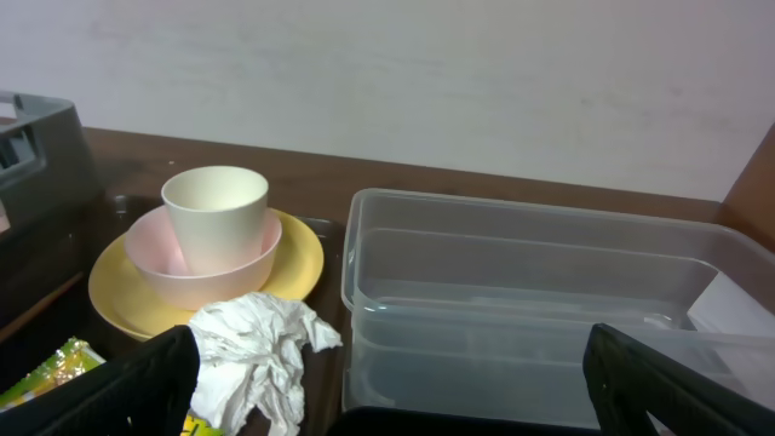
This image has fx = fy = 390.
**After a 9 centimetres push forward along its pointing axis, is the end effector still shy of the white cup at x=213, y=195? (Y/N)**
Y

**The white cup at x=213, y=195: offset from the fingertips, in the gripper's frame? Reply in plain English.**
In the end effector's own frame, reaching the white cup at x=213, y=195 takes a move of 14.1 centimetres to the left, 4.7 centimetres down and 22.7 centimetres forward.

